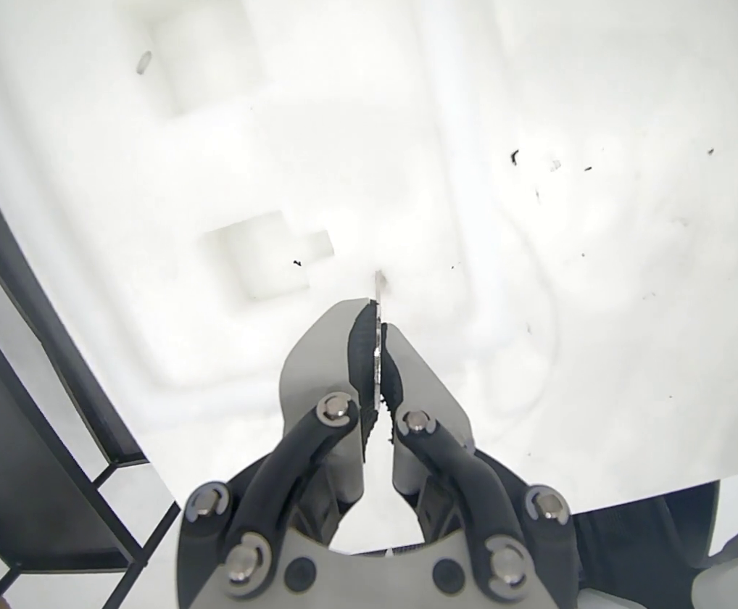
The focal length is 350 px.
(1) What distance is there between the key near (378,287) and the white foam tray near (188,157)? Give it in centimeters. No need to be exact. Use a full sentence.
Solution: In the real scene, the key near (378,287) and the white foam tray near (188,157) are separated by 9 cm, point to point.
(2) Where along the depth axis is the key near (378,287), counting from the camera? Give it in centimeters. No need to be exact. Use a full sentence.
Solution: The estimated depth of the key near (378,287) from the camera is 16 cm.
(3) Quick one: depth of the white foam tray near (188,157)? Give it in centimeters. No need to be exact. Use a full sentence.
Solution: Looking through the camera, the white foam tray near (188,157) is about 14 cm away.
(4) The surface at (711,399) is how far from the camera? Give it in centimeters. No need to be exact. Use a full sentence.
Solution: From the viewpoint of this photo, the surface at (711,399) is 20 cm away.
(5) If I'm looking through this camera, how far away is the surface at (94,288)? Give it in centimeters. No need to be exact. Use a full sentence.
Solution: The surface at (94,288) is at a depth of 15 cm.
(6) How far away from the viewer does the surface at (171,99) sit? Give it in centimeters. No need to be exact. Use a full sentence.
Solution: The distance between the lens and the surface at (171,99) is 14 cm.
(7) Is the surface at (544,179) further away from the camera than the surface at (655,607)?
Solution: no
